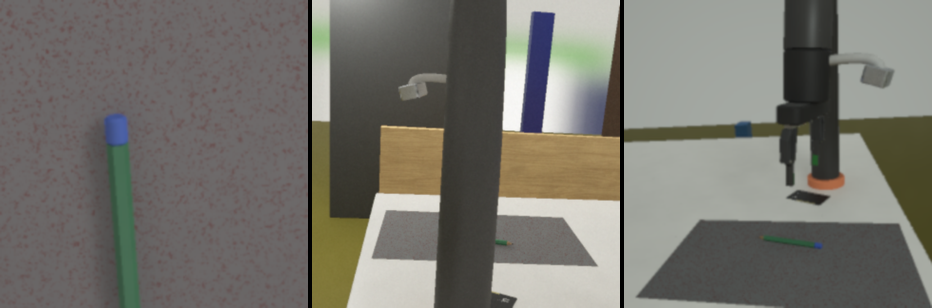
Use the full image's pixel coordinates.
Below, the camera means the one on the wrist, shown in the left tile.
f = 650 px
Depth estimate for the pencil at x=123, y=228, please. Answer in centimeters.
27.0

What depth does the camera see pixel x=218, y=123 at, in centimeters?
26.9

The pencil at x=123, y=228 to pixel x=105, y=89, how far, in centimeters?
5.8

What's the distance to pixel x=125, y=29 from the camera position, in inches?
9.8

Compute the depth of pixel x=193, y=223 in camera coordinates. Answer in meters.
0.283

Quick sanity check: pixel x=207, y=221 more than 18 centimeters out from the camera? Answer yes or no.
Yes.

